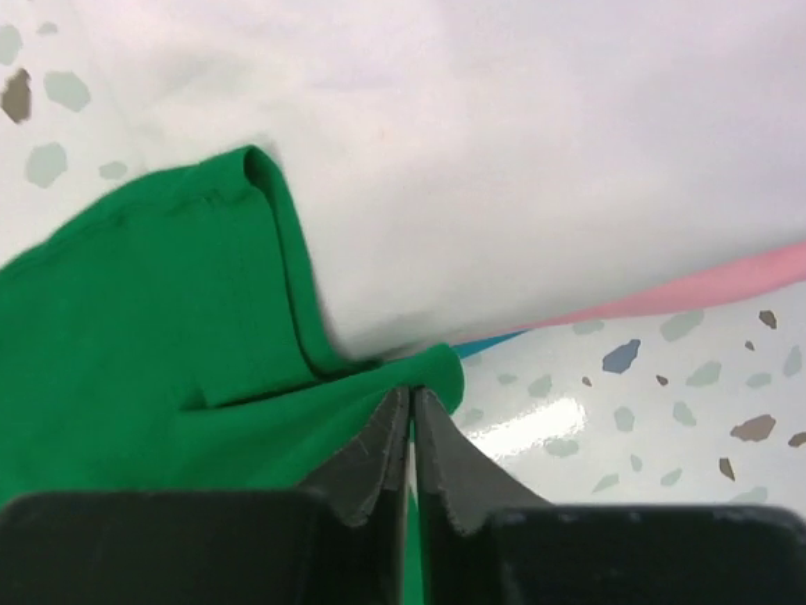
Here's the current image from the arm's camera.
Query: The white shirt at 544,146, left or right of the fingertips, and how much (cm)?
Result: Right by 4.0 cm.
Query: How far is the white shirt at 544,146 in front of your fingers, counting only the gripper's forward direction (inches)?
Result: 2.6 in.
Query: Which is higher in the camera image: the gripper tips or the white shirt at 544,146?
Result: The white shirt at 544,146.
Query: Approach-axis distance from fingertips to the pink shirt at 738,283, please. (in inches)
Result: 2.5 in.
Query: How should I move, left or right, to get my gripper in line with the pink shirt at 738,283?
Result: Right.
